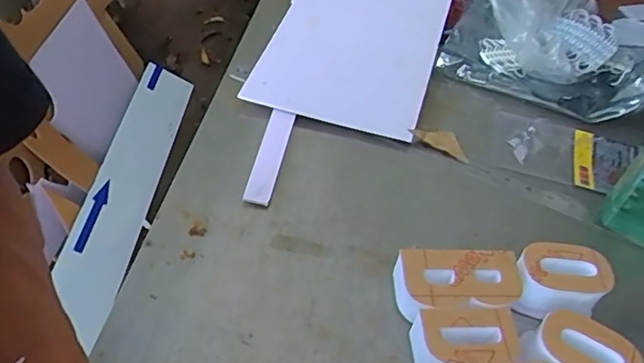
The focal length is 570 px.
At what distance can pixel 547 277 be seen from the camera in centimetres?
53.6

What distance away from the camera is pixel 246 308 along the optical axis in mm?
532

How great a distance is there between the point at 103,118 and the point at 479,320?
4.489ft

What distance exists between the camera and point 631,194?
0.596m

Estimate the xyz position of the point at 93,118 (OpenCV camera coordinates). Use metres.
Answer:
(-0.639, -0.175, 1.603)

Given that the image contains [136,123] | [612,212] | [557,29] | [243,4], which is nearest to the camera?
[612,212]

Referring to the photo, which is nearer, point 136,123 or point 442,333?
point 442,333

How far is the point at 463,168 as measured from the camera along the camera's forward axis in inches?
26.76

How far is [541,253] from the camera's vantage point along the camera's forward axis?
552mm

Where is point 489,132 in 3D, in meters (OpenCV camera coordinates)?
(0.212, -0.063, 0.724)

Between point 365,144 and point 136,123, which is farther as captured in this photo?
point 136,123

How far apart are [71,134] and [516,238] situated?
50.18 inches

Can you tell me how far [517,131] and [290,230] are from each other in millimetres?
323

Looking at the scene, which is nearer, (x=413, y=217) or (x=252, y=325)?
(x=252, y=325)

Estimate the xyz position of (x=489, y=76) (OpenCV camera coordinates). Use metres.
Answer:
(0.228, -0.143, 0.779)

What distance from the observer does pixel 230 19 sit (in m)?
2.004

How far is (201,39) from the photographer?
202.0cm

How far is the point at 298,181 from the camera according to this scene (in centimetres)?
64.9

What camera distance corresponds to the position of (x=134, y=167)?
1.611 m

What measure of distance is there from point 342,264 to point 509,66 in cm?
40.6

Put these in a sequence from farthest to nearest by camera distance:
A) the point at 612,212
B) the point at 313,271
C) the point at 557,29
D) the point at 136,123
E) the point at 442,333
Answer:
1. the point at 136,123
2. the point at 557,29
3. the point at 612,212
4. the point at 313,271
5. the point at 442,333

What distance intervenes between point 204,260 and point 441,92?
405 millimetres

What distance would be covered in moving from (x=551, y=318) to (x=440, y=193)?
0.645ft
